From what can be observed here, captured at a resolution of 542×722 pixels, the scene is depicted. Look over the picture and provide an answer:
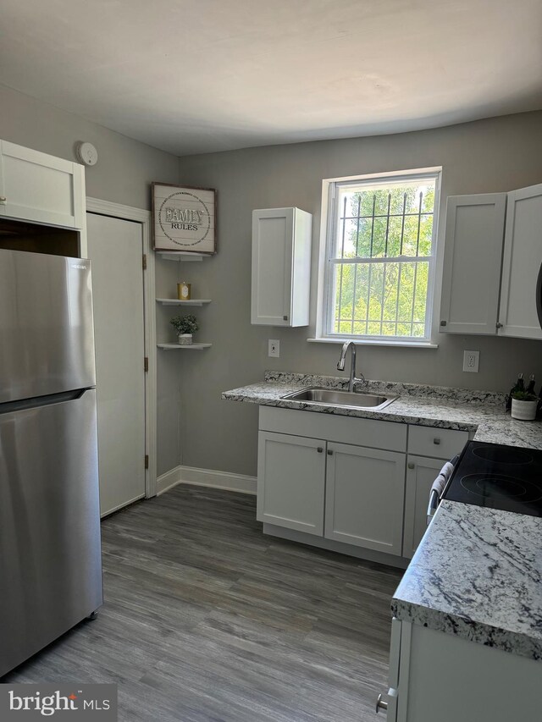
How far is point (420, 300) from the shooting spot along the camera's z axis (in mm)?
3256

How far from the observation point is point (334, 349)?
3445 millimetres

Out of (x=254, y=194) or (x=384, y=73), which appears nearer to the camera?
(x=384, y=73)

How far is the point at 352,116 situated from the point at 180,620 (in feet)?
9.30

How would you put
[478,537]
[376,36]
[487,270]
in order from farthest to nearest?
[487,270]
[376,36]
[478,537]

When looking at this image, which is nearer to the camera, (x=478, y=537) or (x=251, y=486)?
(x=478, y=537)

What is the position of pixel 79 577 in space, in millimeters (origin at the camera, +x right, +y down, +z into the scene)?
(-842, 951, 2186)

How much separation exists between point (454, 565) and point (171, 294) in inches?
124

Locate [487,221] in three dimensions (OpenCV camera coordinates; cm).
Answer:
(117, -76, 270)

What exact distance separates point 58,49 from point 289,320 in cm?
185

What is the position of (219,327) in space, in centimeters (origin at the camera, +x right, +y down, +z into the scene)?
(-39, -26, 381)

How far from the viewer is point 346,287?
3477 millimetres

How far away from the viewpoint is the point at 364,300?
3428mm

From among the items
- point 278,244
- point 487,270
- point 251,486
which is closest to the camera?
point 487,270

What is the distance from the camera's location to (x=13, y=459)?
6.13 ft

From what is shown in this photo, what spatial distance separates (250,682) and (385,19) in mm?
2597

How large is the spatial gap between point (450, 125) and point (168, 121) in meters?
1.70

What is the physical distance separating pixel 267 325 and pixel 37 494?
6.27ft

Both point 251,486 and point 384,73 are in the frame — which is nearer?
point 384,73

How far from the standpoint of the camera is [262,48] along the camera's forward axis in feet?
6.92

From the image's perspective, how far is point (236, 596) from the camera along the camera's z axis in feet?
8.27

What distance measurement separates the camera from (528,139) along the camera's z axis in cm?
279

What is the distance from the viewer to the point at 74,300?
207 centimetres
